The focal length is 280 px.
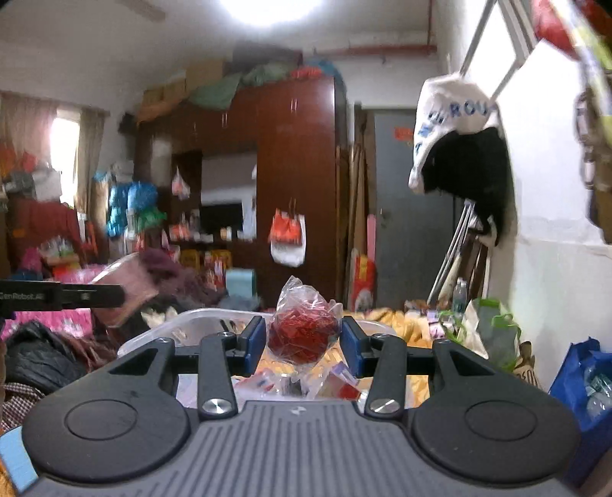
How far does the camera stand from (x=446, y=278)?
1.693m

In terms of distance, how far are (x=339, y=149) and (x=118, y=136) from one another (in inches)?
123.08

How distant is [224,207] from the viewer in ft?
10.206

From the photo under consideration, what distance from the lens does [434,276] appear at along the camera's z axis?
2525 millimetres

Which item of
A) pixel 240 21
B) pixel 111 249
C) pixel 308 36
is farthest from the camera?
pixel 111 249

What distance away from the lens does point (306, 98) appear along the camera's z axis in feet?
7.820

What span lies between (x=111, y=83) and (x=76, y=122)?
0.810 m

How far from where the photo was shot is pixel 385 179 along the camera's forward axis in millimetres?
2571

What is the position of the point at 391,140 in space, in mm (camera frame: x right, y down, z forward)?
(843, -1100, 2498)

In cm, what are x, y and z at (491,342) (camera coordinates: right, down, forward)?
(50.9, 23.7, 62.4)

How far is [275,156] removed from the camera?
2561mm

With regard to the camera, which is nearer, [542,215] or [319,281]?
[542,215]

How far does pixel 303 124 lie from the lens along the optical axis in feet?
7.973

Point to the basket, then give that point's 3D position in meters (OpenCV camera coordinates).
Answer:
(184,325), at (-0.164, 0.097, 0.360)

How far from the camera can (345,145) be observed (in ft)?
8.622

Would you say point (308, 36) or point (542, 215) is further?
point (308, 36)

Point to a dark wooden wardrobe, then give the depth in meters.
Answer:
(298, 184), 2.526 meters

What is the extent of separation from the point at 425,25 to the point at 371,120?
1332 millimetres

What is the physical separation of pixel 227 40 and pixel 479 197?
3233mm

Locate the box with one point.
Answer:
[126,285]
